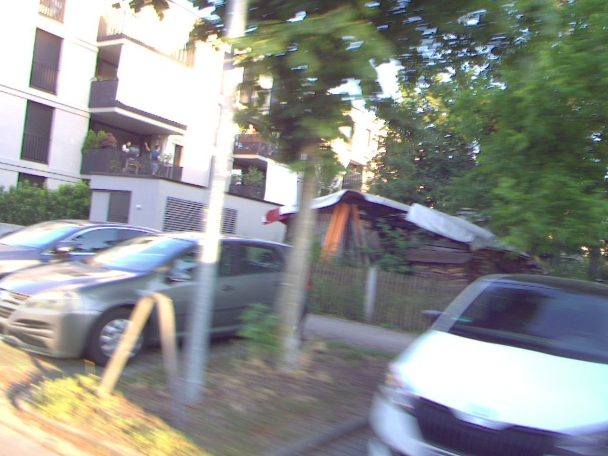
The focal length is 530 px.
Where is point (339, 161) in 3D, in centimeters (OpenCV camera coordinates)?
(40, -69, 573)

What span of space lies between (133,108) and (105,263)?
780 inches

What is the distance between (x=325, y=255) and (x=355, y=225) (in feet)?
4.21

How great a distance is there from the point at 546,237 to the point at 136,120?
20390 millimetres

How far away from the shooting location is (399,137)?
6579mm

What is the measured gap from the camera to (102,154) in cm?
2486

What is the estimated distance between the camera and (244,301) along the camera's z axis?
7103mm

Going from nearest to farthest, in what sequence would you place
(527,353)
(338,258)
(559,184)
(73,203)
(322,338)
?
(527,353)
(322,338)
(559,184)
(338,258)
(73,203)

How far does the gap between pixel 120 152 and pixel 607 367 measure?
99.2 feet

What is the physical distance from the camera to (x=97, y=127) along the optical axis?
28.7 metres

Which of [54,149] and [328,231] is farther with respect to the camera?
[54,149]

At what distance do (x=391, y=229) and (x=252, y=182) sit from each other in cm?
1663

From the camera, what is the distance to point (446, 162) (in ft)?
67.6

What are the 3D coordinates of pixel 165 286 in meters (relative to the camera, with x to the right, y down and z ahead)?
(-1.56, 0.66, 6.34)

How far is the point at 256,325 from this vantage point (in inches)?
222

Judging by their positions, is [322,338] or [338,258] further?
[338,258]

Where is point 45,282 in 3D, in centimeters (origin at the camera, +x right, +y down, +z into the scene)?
(-268, 56, 601)

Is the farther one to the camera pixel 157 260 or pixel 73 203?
pixel 73 203

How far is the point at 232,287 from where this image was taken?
6962mm

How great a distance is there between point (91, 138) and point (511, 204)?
2094 centimetres

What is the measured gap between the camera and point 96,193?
1724 cm

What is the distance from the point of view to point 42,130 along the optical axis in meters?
24.5

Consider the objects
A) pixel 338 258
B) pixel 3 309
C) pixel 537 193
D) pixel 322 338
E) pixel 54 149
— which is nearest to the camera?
pixel 3 309
